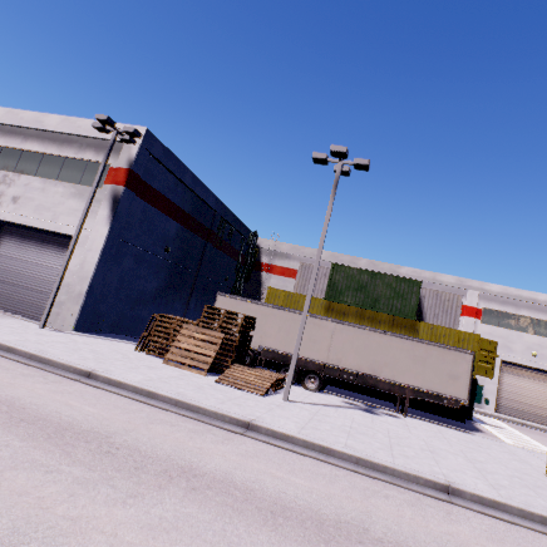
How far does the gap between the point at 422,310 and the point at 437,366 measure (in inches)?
310

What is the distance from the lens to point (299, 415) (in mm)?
13322

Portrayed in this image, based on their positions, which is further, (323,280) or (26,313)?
(323,280)

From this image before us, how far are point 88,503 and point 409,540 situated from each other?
5010 millimetres

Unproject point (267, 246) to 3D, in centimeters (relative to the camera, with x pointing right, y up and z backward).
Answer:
(-48, 293, -4176)

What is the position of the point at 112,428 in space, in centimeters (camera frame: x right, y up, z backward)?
(-329, -315, -885)

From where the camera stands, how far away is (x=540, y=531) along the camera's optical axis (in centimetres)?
874

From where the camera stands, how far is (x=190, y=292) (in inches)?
1215

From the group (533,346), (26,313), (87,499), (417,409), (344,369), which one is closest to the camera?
(87,499)

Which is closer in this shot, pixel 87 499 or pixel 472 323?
pixel 87 499

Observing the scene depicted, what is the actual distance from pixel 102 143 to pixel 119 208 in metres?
4.21

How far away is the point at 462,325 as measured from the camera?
36116 millimetres

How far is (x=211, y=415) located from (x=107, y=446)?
12.3ft

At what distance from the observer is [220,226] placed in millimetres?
33184

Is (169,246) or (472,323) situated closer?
(169,246)

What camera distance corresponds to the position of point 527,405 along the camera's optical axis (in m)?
34.2

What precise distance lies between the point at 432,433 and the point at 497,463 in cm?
304

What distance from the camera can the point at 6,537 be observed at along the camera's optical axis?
472 cm

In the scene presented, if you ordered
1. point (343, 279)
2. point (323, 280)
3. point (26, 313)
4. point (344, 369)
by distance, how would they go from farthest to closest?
point (323, 280), point (343, 279), point (26, 313), point (344, 369)

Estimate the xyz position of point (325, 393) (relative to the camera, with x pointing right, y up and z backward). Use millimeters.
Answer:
(2641, -5832, -20411)

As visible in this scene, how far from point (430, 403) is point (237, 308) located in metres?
13.3

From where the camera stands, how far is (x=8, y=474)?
19.7 ft

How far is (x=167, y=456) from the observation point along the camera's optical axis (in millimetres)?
8070
